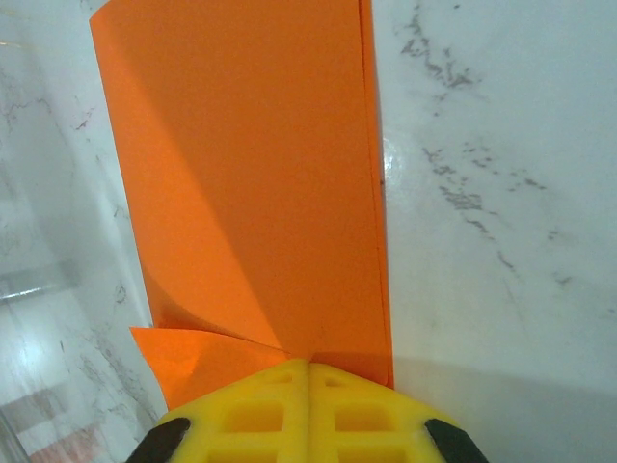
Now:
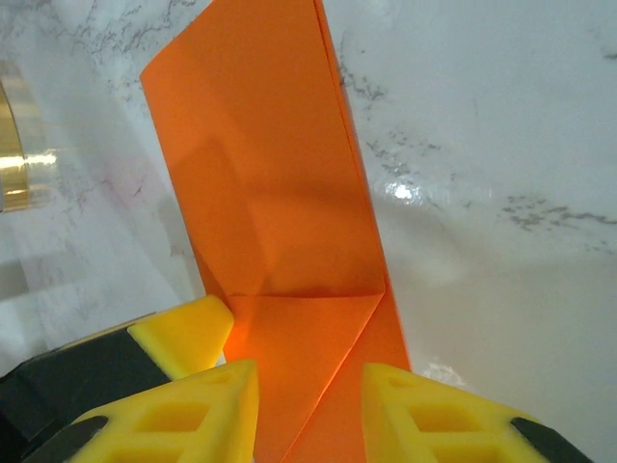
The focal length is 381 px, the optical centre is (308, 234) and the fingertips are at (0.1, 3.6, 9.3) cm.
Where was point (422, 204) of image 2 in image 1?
[487, 259]
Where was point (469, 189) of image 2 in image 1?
[574, 260]
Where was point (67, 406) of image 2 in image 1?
out of view
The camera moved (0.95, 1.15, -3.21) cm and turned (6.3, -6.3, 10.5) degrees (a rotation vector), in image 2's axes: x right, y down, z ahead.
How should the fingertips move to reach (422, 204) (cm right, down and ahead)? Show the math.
Match in image 1: (487, 259)
Lens distortion: small
Without the rotation = (487, 259) rotated by (-6.3, 6.3, -10.5) degrees = (549, 265)
Disparity in x = 549 - 422 = 127 px
Pixels from centre = 549 - 308 = 241 px
Depth = (focal length * move right - pixels from centre * move ahead) / disparity = (381 * 0.95 - 241 * (-3.21)) / 127 = (361.95 - (-773.61)) / 127 = 1135.56 / 127 = 8.9 cm
Right of the camera = (x - centre x) * depth / focal length = (422 - 308) * 8.9 / 381 = 2.7 cm
Down from the camera = (y - centre y) * depth / focal length = (204 - 234) * 8.9 / 381 = -0.7 cm
Offset = (right, down, depth) - fingertips = (2.7, -0.7, 8.9) - (0.1, 3.6, 9.3) = (2.6, -4.3, -0.4) cm
Would the fingertips close on that exact spot? no
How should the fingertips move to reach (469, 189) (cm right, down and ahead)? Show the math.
Match in image 1: (574, 260)
Lens distortion: small
Without the rotation = (574, 260) rotated by (-6.3, 6.3, -10.5) degrees = (648, 248)
Disparity in x = 648 - 469 = 179 px
Pixels from centre = 648 - 308 = 340 px
Depth = (focal length * move right - pixels from centre * move ahead) / disparity = (381 * 0.95 - 340 * (-3.21)) / 179 = (361.95 - (-1091.4)) / 179 = 1453.35 / 179 = 8.1 cm
Right of the camera = (x - centre x) * depth / focal length = (469 - 308) * 8.1 / 381 = 3.4 cm
Down from the camera = (y - centre y) * depth / focal length = (189 - 234) * 8.1 / 381 = -1.0 cm
Offset = (right, down, depth) - fingertips = (3.4, -1.0, 8.1) - (0.1, 3.6, 9.3) = (3.3, -4.6, -1.2) cm
Would the fingertips close on that exact spot? no
